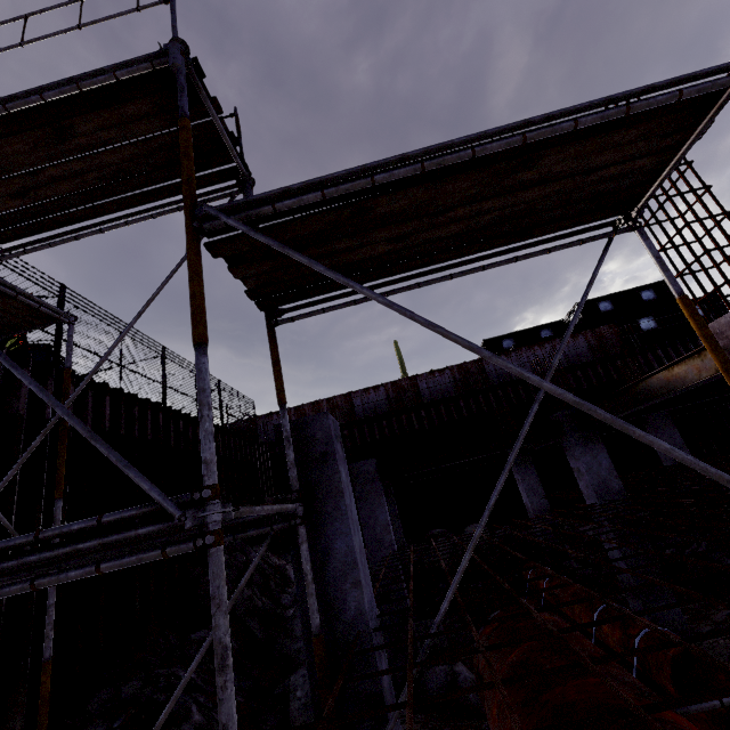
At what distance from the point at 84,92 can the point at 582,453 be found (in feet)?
32.3

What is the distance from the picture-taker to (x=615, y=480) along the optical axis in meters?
7.77

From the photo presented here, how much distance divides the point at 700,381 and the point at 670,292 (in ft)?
84.4

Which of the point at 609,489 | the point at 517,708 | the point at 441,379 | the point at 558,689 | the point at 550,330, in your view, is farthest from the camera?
the point at 550,330

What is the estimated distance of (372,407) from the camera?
842 inches

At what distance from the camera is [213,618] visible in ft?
5.55

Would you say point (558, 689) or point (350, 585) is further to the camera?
point (350, 585)

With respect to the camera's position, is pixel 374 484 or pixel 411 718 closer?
pixel 411 718

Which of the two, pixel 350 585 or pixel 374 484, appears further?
pixel 374 484

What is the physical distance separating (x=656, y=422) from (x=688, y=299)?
11.9m

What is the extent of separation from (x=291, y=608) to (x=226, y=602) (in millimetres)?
11054

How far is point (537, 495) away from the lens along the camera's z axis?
12.4m

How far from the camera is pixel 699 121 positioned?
2.88m

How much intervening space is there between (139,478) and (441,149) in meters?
2.76

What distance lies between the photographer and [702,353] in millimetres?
4656

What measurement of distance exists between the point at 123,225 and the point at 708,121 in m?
6.08

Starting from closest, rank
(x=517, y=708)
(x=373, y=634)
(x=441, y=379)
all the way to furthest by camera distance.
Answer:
(x=517, y=708), (x=373, y=634), (x=441, y=379)

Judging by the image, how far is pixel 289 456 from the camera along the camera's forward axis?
3.41 meters

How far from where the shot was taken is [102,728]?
215 inches

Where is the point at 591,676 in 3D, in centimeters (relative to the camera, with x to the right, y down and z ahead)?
(156, 215, 251)

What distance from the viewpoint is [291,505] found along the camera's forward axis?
3.02 m

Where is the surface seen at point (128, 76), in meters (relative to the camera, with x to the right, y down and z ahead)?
(-2.14, -2.60, 3.30)

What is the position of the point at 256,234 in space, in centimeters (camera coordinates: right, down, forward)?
(-71, -85, 238)
